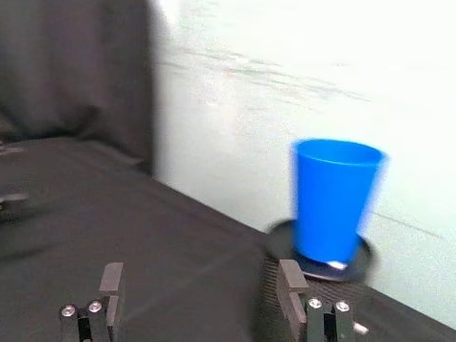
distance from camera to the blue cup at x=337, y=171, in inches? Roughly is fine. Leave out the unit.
10
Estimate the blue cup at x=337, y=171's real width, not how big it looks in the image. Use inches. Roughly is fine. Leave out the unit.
2
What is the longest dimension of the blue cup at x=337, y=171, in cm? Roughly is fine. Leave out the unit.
9
